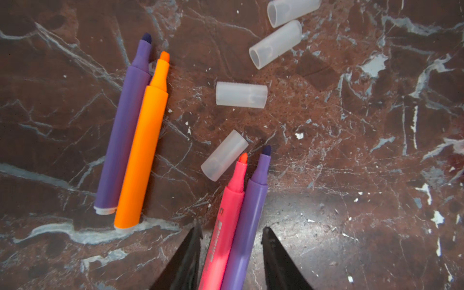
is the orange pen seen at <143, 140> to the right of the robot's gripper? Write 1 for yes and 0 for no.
0
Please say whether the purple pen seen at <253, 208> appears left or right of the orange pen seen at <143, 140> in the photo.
right
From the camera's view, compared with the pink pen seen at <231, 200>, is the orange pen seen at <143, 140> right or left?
left
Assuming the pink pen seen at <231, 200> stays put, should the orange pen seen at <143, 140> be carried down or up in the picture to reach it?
down
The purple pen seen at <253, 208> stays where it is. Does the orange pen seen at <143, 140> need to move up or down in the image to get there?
down
